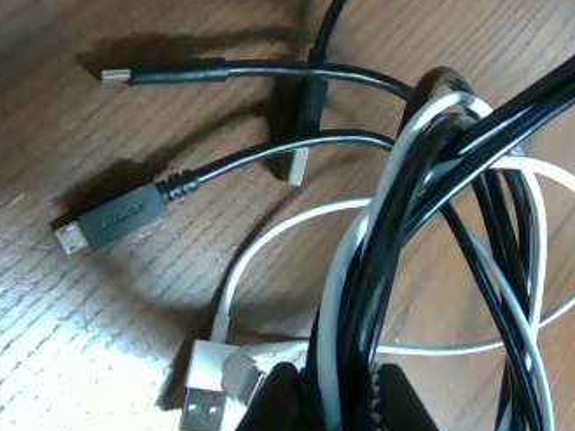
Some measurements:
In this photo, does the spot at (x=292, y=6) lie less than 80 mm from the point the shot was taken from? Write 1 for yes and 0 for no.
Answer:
0
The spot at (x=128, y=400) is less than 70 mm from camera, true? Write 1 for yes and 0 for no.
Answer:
0
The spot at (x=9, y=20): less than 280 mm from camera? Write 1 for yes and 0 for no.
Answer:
1
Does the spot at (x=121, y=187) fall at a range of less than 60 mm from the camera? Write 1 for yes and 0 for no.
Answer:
0
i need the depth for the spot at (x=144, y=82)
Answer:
151 mm.
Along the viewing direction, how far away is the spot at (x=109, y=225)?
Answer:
148 mm.
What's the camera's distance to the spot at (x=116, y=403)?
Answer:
163 mm.
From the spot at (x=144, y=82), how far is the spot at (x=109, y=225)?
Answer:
38 mm.
